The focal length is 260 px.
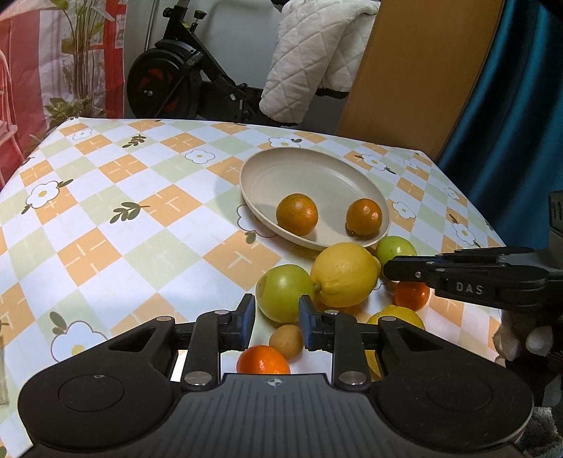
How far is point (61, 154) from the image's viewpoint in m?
0.31

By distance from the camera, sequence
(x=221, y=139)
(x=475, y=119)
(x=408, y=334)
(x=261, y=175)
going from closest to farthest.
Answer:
(x=408, y=334) → (x=261, y=175) → (x=221, y=139) → (x=475, y=119)

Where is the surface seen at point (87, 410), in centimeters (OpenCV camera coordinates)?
(-4.3, 3.9, 3.9)

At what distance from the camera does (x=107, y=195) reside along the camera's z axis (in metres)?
0.27

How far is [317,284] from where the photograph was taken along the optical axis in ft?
0.70

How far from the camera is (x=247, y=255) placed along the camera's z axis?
0.26 meters

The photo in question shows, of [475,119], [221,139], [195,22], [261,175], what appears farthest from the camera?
[195,22]

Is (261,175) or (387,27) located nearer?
(261,175)

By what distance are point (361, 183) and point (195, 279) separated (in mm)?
275

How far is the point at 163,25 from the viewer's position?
3.345ft

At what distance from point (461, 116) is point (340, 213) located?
579 millimetres

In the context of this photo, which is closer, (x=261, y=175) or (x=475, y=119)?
(x=261, y=175)

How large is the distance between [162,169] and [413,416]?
1.196ft

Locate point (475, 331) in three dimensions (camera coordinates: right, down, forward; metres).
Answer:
(0.253, 0.117, 0.245)

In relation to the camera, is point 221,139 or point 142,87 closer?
point 221,139

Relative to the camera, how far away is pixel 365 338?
9.5 centimetres

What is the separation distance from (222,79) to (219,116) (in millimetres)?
326

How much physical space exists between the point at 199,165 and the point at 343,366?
1.109 feet

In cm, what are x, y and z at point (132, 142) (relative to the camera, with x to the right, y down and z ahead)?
(-23.0, -15.5, 36.2)

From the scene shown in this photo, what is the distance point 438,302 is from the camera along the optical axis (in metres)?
0.27

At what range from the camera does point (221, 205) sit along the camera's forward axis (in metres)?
0.30

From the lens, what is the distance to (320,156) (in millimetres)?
388

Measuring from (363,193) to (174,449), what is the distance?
0.38m
